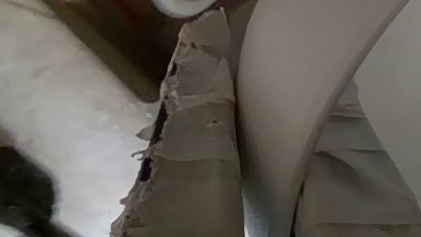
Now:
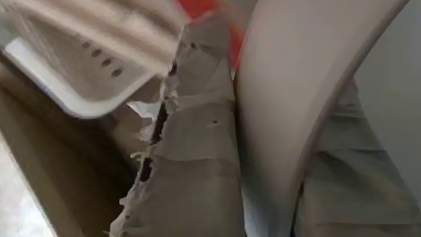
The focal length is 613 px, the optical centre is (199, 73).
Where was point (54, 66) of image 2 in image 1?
out of view
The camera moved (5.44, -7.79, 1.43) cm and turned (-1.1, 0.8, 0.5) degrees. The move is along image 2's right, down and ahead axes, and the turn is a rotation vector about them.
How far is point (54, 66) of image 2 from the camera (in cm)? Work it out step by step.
Match in image 1: out of view, so can't triangulate
Depth ≈ 39.2 cm
